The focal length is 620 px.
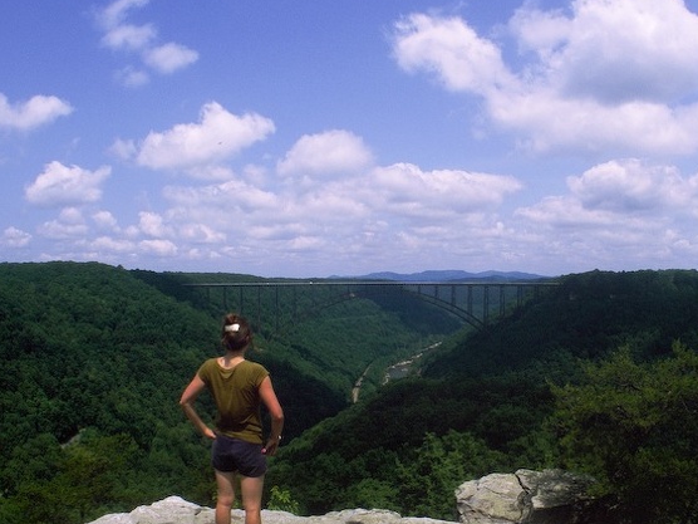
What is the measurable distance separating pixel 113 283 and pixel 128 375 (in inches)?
786

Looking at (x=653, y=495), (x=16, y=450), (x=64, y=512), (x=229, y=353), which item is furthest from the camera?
(x=16, y=450)

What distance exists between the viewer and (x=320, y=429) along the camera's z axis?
4466 centimetres

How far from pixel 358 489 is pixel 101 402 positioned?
29.1 metres

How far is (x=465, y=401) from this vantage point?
124 ft

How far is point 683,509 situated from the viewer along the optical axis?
9.64 m

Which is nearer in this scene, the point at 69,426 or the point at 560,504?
the point at 560,504

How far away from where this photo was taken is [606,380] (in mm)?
12874

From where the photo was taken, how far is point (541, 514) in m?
10.7

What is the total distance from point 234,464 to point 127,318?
198ft

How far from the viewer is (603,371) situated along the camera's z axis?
12.7 m

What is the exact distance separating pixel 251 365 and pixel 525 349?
57.1m

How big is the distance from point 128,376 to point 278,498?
38.6 m

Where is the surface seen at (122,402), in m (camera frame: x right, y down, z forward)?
(-16.73, 10.48, 47.62)

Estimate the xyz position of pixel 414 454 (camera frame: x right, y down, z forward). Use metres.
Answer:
(3.07, 8.91, 28.61)

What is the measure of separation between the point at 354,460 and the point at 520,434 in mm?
8123

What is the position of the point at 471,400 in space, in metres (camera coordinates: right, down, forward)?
(7.63, 8.61, 38.25)

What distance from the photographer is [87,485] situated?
1940 centimetres

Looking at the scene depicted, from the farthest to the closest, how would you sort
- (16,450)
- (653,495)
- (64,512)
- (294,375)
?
(294,375) → (16,450) → (64,512) → (653,495)

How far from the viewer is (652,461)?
33.2ft

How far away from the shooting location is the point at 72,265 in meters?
73.0

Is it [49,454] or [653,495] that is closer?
[653,495]
